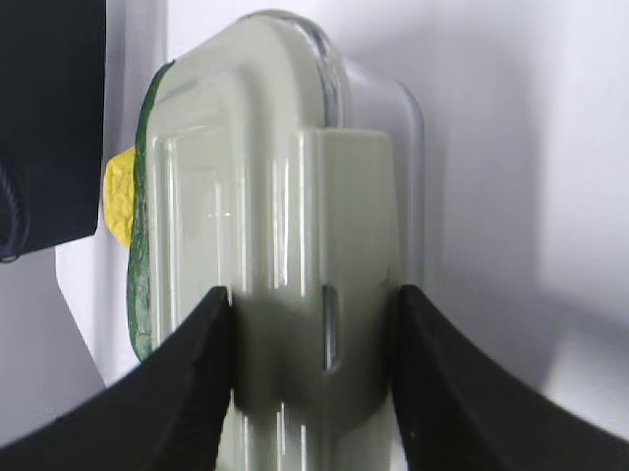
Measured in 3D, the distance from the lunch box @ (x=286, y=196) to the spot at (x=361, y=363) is 4 centimeters.
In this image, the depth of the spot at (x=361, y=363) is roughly 10 centimeters.
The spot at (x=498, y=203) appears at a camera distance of 12 centimeters.
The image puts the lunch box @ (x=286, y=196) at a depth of 9 centimeters.
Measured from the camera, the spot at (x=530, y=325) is 12 centimeters away.
